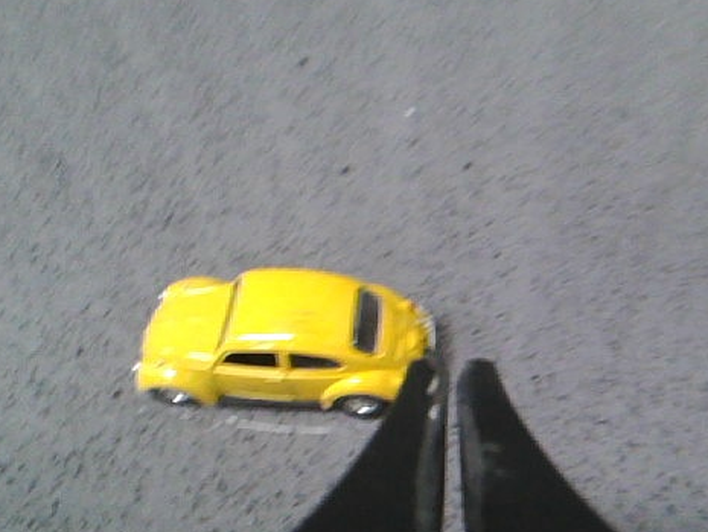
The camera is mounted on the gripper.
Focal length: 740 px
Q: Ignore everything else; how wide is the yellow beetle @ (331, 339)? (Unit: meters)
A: 0.048 m
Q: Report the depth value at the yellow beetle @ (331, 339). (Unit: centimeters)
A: 25.6 cm
